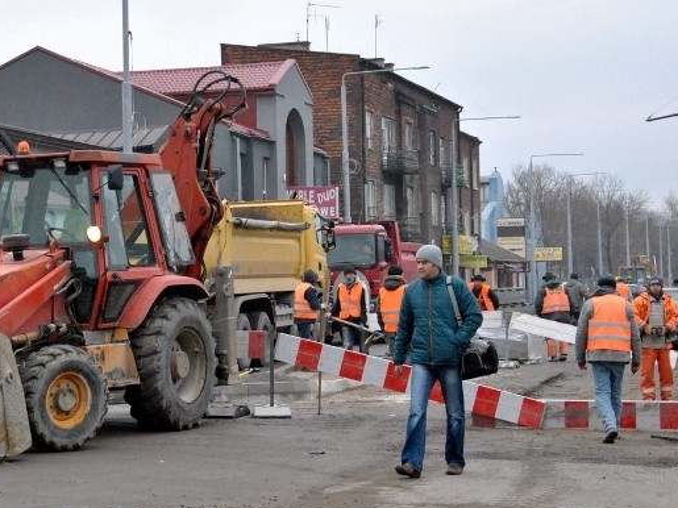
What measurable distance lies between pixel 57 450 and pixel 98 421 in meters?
0.48

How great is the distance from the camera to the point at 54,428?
42.3 ft

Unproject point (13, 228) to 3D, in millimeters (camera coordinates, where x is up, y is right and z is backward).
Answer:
(247, -3139, -14402)

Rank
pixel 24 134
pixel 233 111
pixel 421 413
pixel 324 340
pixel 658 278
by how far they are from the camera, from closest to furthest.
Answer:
pixel 421 413, pixel 233 111, pixel 658 278, pixel 324 340, pixel 24 134

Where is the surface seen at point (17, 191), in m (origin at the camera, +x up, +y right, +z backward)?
(0.61, -3.12, -14.49)

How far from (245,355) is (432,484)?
22.8 feet

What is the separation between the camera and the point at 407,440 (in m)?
11.6

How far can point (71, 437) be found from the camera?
1307cm

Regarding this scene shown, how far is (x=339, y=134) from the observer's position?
63555 millimetres

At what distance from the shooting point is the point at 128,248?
14.8 meters

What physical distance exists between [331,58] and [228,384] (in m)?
46.9

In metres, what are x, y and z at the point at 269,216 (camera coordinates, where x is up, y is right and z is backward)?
(0.70, -1.30, -28.07)

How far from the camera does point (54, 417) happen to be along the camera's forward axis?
42.7 feet

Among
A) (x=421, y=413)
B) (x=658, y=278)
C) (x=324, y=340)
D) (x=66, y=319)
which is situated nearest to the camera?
(x=421, y=413)

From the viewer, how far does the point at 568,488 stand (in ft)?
35.9

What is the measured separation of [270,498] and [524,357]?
18.5 metres

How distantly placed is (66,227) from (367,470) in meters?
4.20

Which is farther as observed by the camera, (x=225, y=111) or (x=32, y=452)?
(x=225, y=111)

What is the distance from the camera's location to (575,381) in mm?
23368

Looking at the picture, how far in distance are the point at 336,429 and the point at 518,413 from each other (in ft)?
6.04

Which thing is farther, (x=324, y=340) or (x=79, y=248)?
(x=324, y=340)

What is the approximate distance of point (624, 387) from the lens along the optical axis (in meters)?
21.5

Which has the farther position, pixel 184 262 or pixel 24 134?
pixel 24 134
